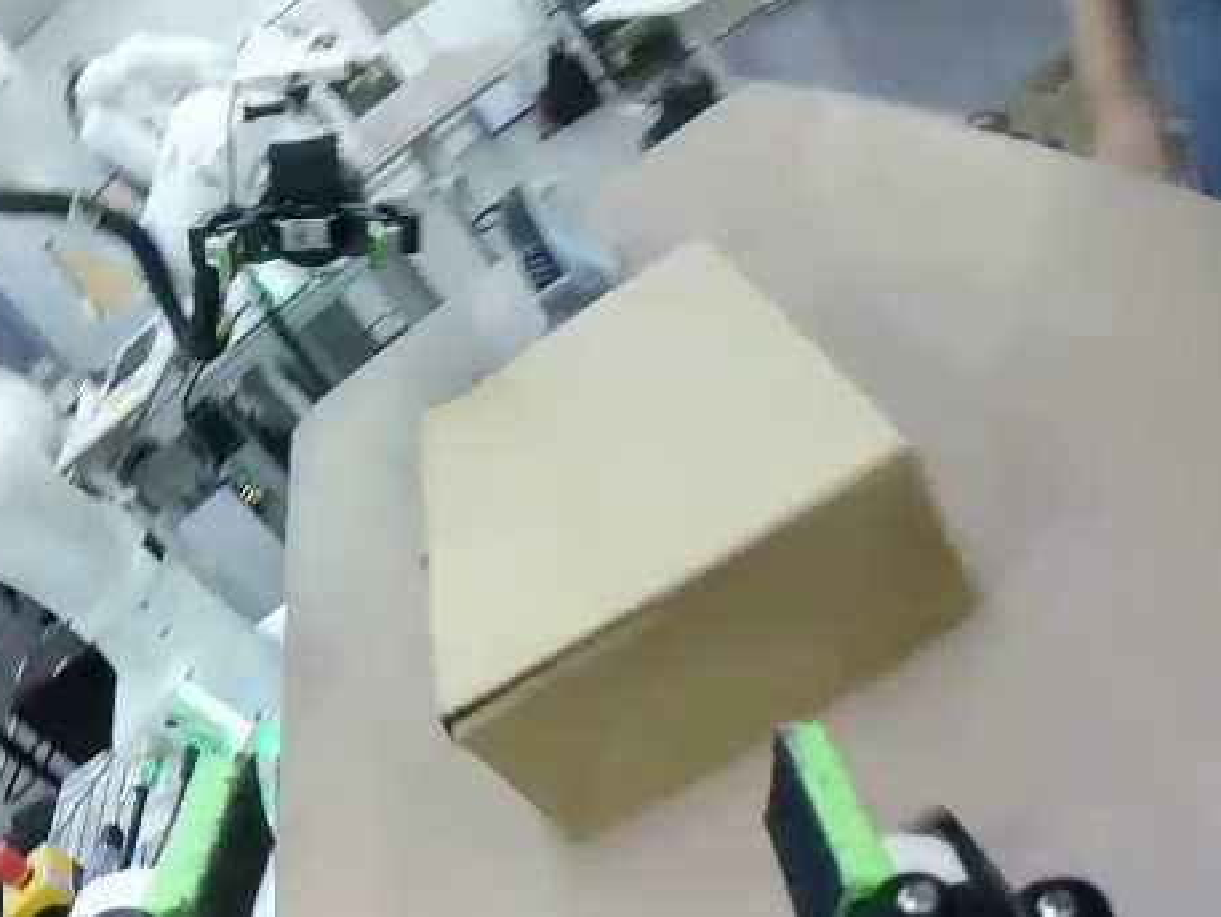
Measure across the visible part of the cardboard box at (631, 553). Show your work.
Actual size ~ 18.1 cm
Edges: (435, 679), (869, 403)
Size in the image = sqrt((869 - 435)**2 + (679 - 403)**2) = 514 px
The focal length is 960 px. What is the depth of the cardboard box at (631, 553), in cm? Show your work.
Depth = focal length * actual size / size in the image = 960 * 18.1 / 514 = 33.8 cm
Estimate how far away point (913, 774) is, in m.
0.293
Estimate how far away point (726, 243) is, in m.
0.668
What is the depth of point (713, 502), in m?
0.325
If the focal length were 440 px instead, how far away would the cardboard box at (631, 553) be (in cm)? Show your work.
Depth = focal length * actual size / size in the image = 440 * 18.1 / 514 = 15.5 cm
